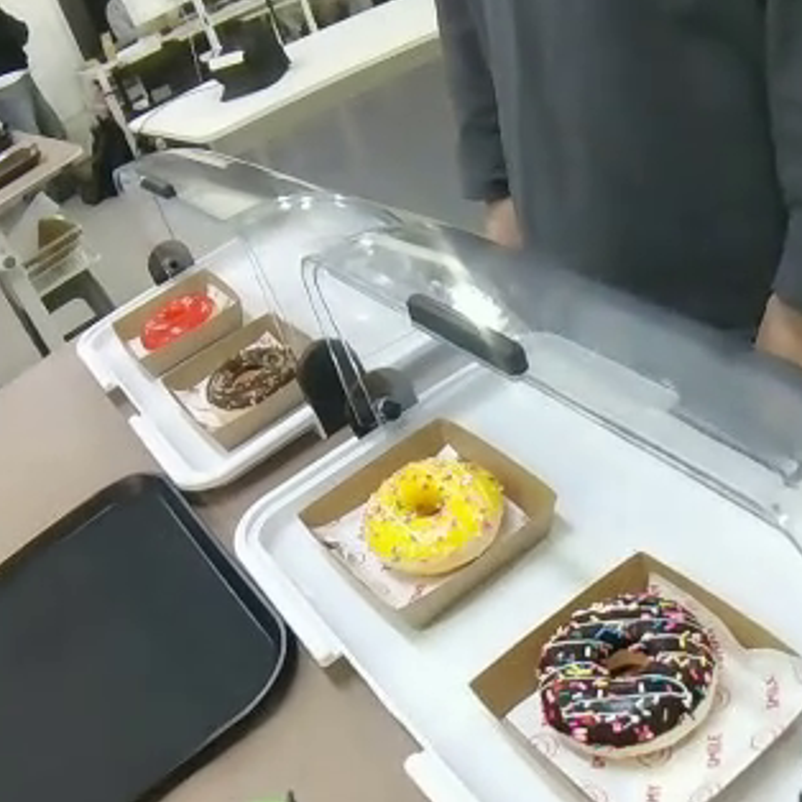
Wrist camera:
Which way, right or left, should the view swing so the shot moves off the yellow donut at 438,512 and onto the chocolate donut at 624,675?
Right
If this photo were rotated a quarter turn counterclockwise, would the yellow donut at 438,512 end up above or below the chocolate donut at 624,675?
Below
